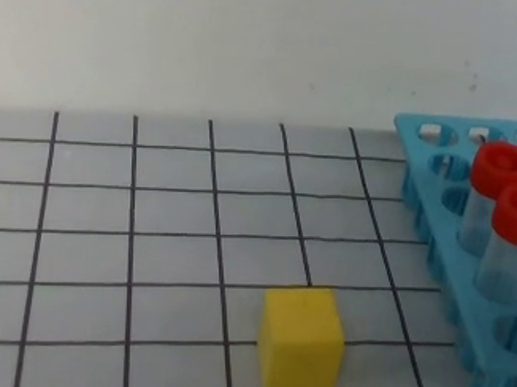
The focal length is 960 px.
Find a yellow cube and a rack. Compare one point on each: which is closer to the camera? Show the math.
Yellow cube: pixel (298, 338), depth ≈ 47.9 cm
Rack: pixel (452, 251), depth ≈ 53.8 cm
Compare the depths: 47.9 < 53.8
Closer to the camera: yellow cube
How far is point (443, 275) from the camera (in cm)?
57.8
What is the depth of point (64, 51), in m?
0.64
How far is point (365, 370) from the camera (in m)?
0.52
